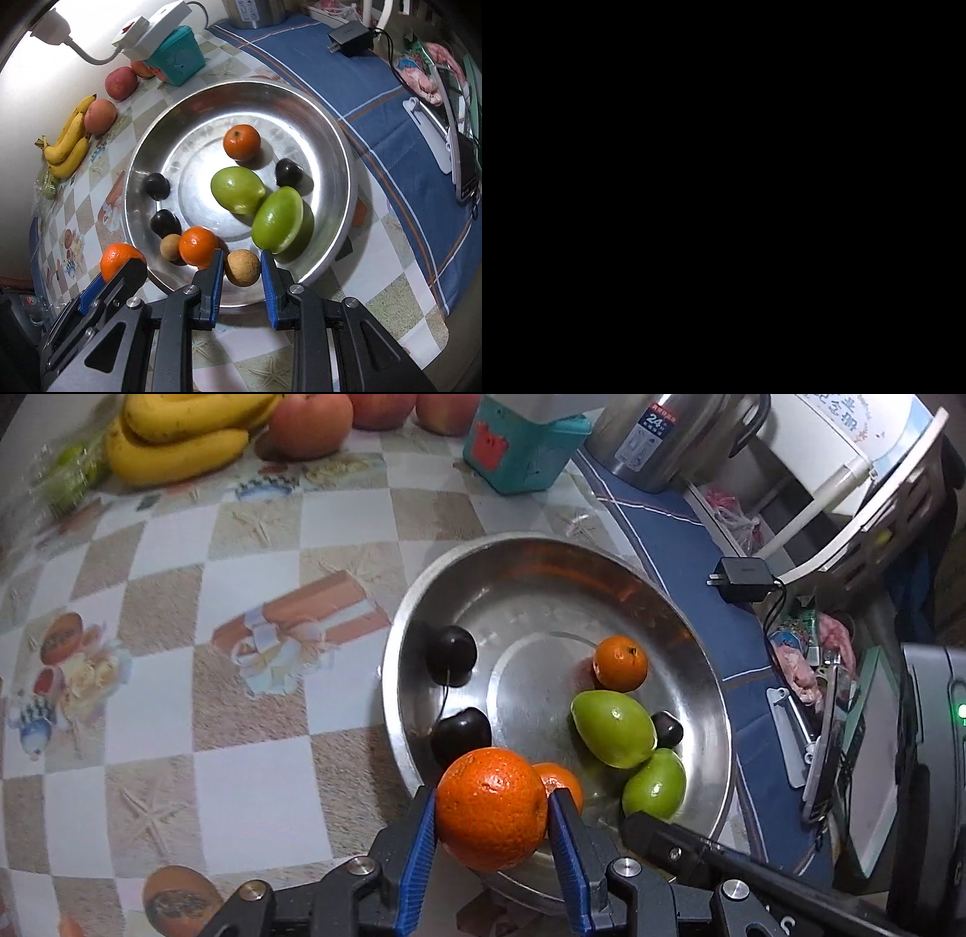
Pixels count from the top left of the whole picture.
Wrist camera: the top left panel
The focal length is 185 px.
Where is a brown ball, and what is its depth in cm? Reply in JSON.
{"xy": [243, 266], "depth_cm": 10.9}
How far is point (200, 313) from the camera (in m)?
0.066
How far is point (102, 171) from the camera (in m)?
0.247
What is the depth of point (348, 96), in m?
0.168
